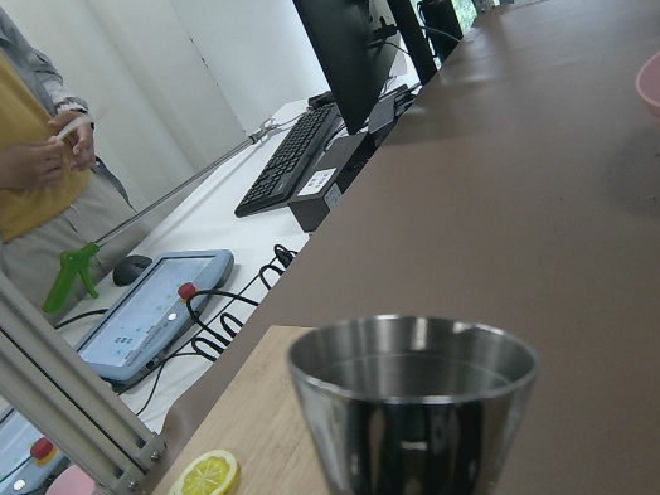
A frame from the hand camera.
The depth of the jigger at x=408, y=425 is 6.7 inches.
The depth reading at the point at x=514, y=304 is 21.6 inches.
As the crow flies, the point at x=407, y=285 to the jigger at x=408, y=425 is 18.9 inches.
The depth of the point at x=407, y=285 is 25.4 inches.
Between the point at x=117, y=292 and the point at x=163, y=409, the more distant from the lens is the point at x=117, y=292.
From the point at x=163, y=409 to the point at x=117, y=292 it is 19.2 inches.
